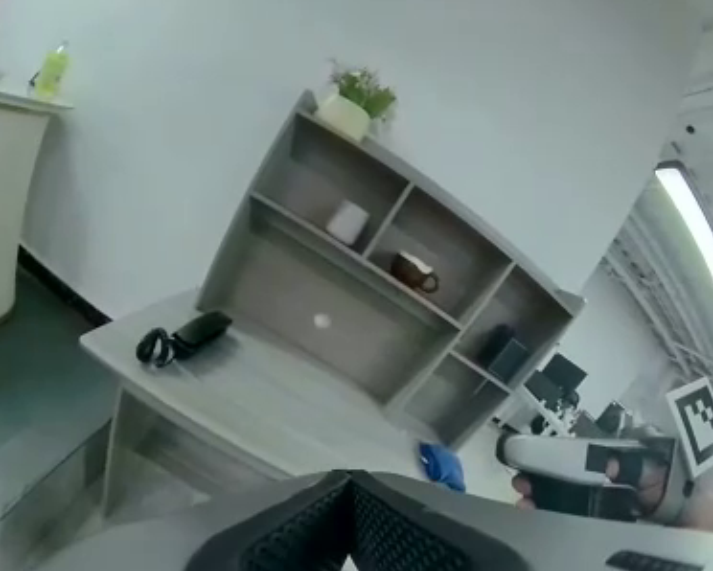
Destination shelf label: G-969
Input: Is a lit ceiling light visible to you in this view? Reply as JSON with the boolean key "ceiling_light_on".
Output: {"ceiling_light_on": true}
Input: How far would I have to move to get from the surface at <194, 418> to the spot at <183, 340> in a straight line? (Unit: inches)
Output: 6.1
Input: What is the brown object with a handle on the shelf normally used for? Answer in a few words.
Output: Holding drinks
Input: which one is more distant the spot at <183, 340> or the surface at <183, 433>
Output: surface at <183, 433>
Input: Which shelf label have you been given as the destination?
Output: The destination shelf label is G-969.
Input: Between the surface at <606, 332> and the surface at <298, 449>, what's the distance? (Unit: inches)
Output: 175.7
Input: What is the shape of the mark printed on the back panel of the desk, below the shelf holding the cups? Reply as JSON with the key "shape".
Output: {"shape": "round"}
